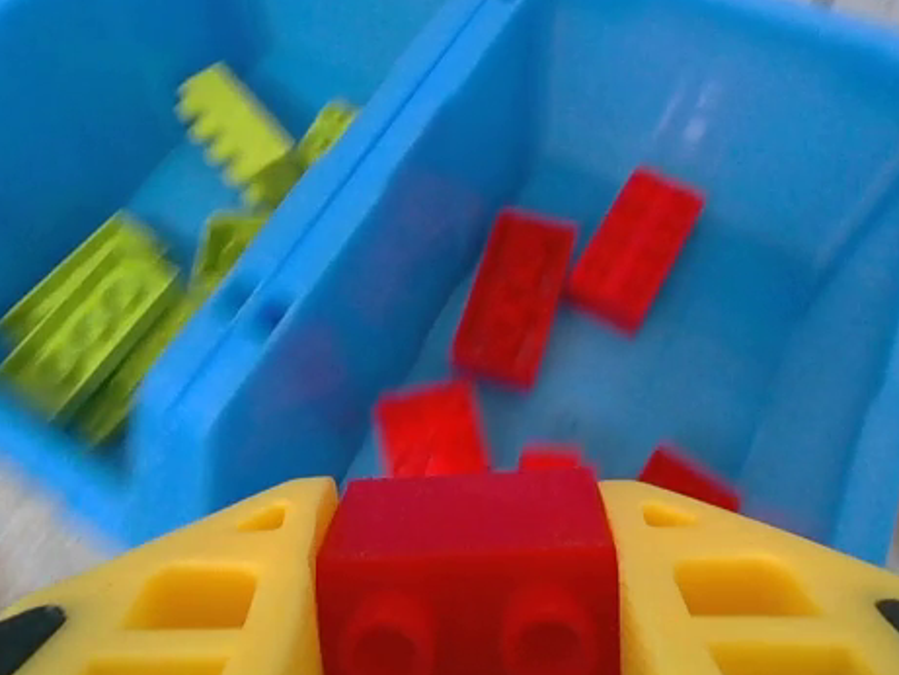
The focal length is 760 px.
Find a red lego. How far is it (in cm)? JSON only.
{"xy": [467, 574], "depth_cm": 6.8}
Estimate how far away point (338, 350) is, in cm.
22.4
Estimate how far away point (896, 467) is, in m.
0.165
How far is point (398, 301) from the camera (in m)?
0.255
